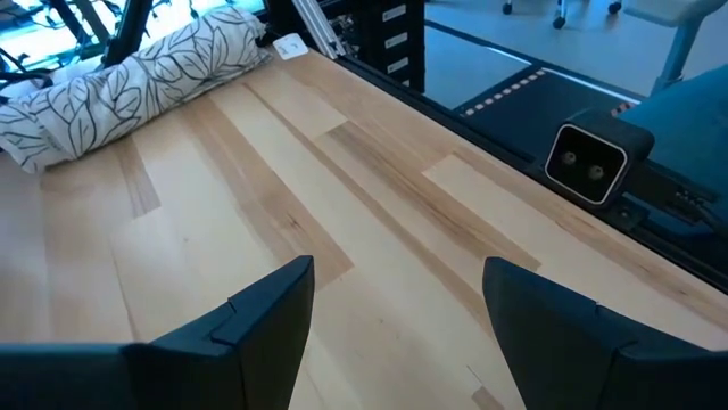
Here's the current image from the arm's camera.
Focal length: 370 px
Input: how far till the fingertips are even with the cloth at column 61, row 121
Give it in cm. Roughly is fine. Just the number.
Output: 25
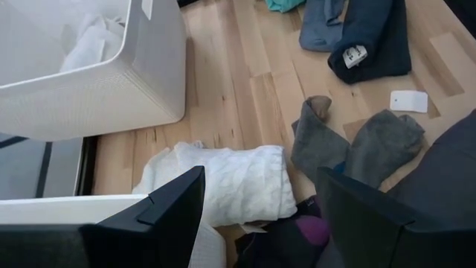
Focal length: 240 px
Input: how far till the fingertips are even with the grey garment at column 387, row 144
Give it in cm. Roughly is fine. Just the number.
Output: 21
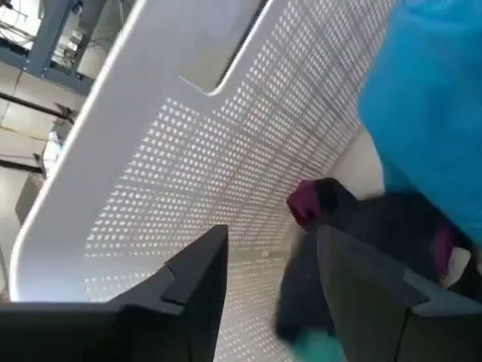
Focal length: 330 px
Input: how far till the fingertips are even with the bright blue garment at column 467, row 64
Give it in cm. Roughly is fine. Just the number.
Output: 3
